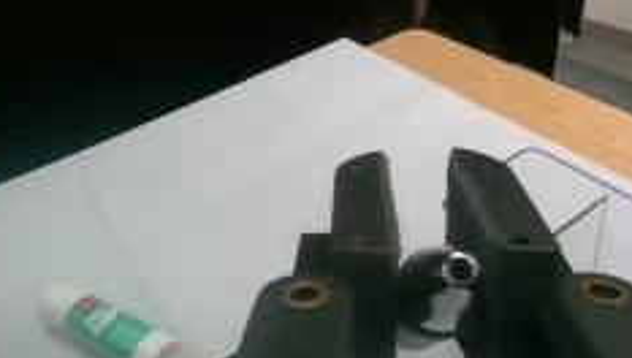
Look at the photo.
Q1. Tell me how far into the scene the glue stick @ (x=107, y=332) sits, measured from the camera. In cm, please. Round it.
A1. ~33 centimeters

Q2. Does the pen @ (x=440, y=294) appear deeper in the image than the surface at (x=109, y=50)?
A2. no

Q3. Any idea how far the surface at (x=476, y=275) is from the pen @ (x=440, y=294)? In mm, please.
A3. ~6 millimeters

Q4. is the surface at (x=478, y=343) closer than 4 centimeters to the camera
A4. no

